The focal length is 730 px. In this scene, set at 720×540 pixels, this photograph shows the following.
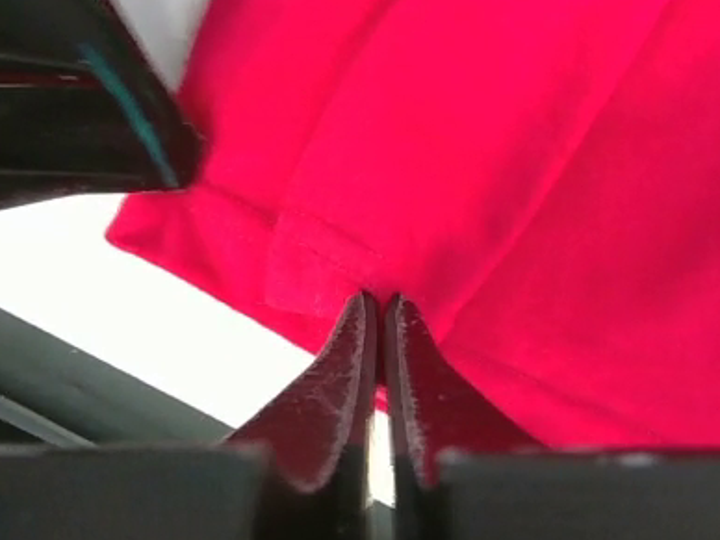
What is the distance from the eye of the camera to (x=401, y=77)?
0.149 m

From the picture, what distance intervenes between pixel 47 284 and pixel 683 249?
15.1 cm

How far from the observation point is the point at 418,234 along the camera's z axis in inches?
6.00

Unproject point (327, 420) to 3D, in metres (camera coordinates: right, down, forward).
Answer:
(-0.004, 0.018, 0.087)

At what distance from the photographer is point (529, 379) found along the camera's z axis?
0.166 metres

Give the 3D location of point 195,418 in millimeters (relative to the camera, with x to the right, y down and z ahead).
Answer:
(-41, 37, 188)

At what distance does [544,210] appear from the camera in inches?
6.19

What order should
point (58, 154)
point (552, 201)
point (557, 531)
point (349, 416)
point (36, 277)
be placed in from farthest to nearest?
1. point (36, 277)
2. point (552, 201)
3. point (58, 154)
4. point (349, 416)
5. point (557, 531)

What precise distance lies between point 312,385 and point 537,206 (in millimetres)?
78

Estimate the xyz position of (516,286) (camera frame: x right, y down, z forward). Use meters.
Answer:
(0.035, 0.004, 0.162)

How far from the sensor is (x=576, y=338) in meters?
0.163

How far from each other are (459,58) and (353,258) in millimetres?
47

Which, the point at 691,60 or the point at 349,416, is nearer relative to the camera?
the point at 349,416

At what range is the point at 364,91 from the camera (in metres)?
0.151

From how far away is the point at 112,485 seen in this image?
0.113 feet

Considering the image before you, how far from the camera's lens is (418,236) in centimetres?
15.2

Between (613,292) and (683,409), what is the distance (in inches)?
1.22

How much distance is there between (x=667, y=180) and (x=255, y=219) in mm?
92

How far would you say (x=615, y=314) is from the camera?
162mm

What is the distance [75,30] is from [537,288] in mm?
107

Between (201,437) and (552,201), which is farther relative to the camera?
(201,437)

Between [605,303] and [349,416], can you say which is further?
[605,303]

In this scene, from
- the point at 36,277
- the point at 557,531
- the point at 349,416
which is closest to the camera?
the point at 557,531
